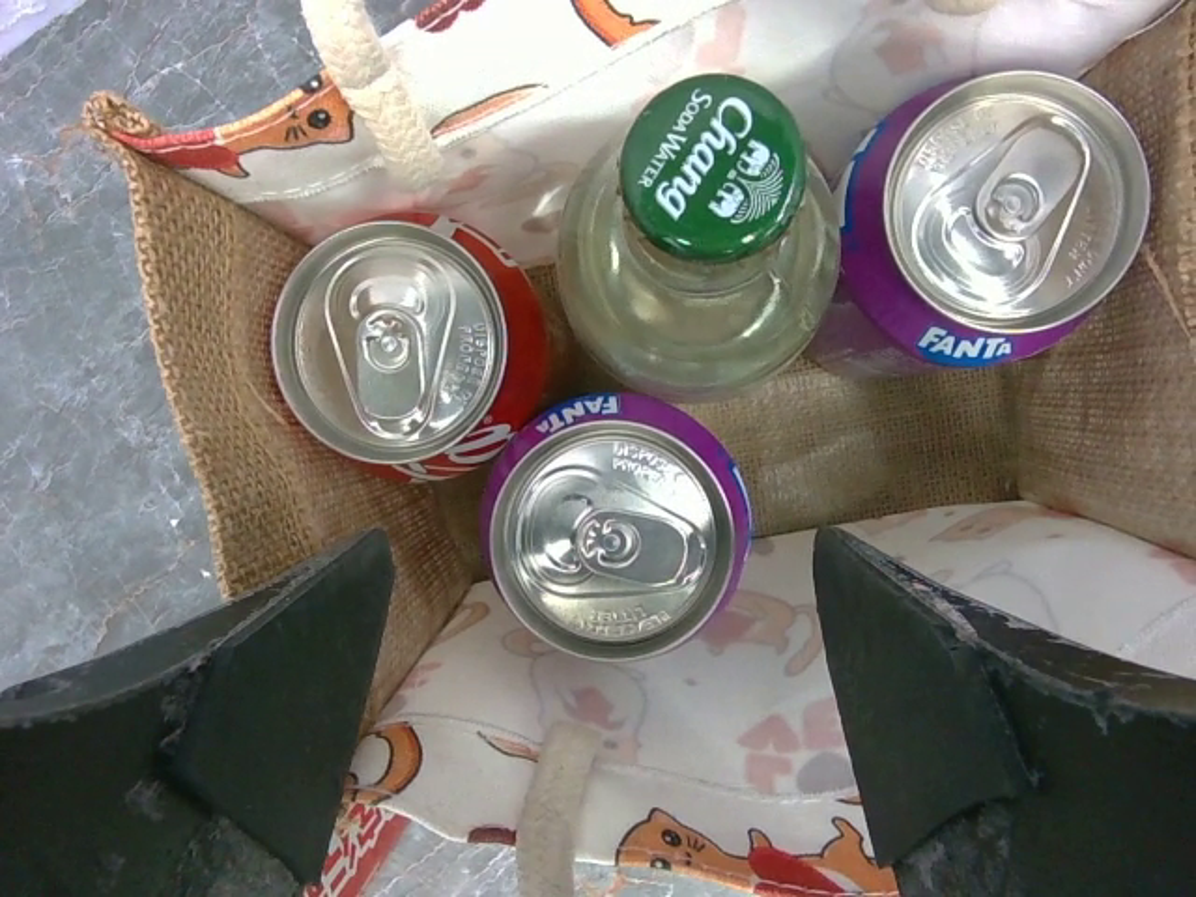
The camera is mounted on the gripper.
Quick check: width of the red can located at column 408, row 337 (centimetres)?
6.0
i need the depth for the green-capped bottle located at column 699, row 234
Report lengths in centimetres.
10.3
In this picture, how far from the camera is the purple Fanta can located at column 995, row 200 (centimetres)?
15.1
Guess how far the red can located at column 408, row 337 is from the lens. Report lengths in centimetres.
16.1
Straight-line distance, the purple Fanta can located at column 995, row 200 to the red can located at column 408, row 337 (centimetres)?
12.8
